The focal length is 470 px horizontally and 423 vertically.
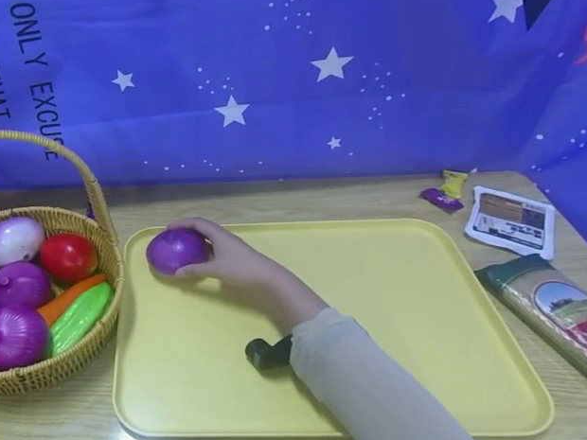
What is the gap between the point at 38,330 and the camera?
0.42m

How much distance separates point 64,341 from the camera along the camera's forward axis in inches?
17.39

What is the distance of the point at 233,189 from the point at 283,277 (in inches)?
11.79

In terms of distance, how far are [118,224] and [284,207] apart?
0.25m

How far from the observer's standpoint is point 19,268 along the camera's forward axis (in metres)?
0.48

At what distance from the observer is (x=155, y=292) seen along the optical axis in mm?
568

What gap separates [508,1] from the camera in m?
0.60

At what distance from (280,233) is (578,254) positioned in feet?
1.22

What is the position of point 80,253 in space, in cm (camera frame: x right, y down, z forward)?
(-25.8, 4.8, 53.5)

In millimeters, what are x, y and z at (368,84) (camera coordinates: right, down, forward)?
(92, -197, 659)

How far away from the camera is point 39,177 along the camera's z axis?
0.59 metres

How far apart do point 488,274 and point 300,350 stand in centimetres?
29.6

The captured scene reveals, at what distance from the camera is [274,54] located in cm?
58.9

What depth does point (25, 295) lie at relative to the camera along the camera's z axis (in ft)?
1.57

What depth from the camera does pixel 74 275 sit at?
0.53 m

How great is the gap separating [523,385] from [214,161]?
1.443 feet

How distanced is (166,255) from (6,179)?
0.925 feet

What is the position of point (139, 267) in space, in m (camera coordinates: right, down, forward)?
(-0.197, 0.070, 0.586)
